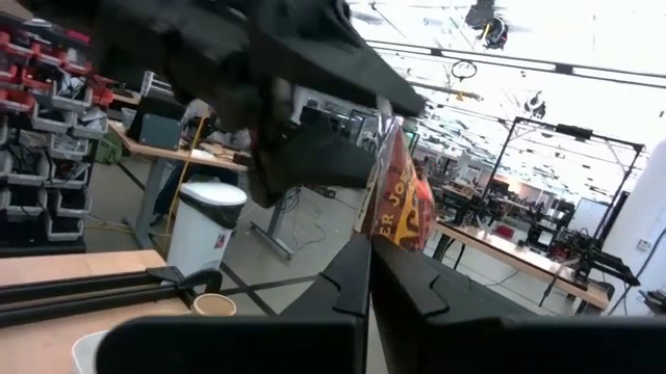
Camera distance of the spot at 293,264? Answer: About 3.059 m
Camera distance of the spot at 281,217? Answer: About 3.348 m
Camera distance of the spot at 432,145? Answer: About 4.602 m
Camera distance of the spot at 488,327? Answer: About 0.038 m
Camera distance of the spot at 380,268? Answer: About 0.085 m
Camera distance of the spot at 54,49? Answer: About 1.616 m
